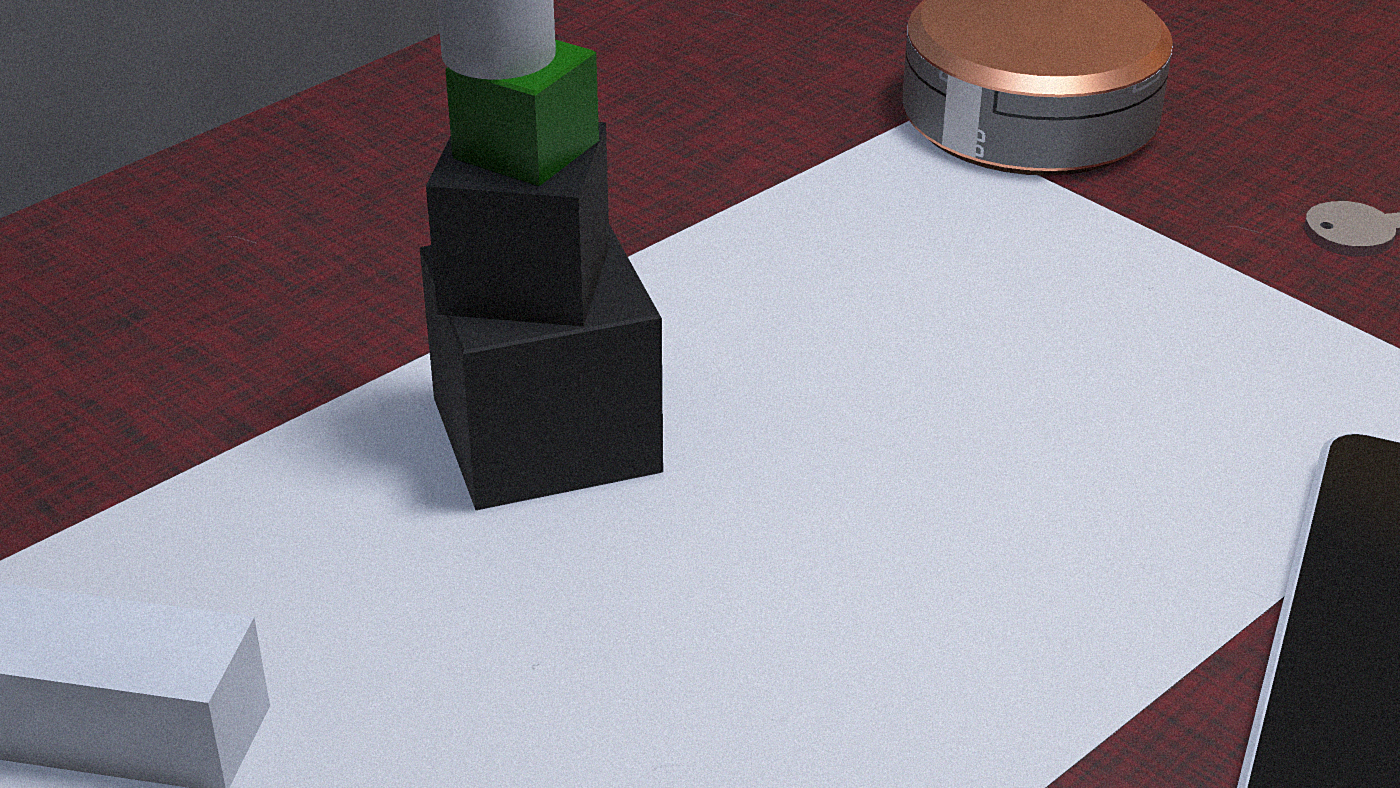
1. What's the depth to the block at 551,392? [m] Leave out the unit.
0.481
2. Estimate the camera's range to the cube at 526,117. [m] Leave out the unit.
0.447
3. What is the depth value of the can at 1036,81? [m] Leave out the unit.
0.609
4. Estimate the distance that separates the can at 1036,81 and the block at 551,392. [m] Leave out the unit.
0.212
